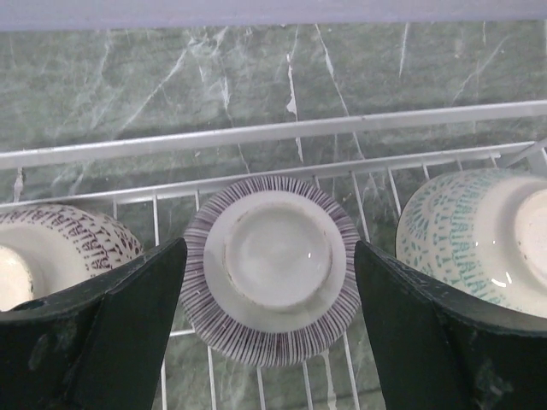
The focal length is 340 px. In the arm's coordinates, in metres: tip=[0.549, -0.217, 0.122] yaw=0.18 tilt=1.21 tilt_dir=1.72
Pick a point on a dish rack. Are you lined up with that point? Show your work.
Dish rack: at (528, 155)
Going straight down, the gripper lands at: (275, 249)
Offset right in the image ≈ 0.185 m
Offset up in the image ≈ 0.082 m
Image right, in the arm's axes = (cos(yaw), sin(yaw)) = (cos(0.18), sin(0.18)) = (0.984, 0.179)
Image up, in the arm's axes = (-sin(yaw), cos(yaw)) = (-0.179, 0.984)
Move = offset right × image right + offset up × image up = 0.185 × (0.984, 0.179) + 0.082 × (-0.179, 0.984) = (0.167, 0.114) m
Target = tip + move = (0.549, -0.217) + (0.167, 0.114) = (0.716, -0.103) m
Distance to move = √(0.167² + 0.114²) = 0.202 m
Lined up (within 0.02 m)? 0.202 ≥ 0.02, so no
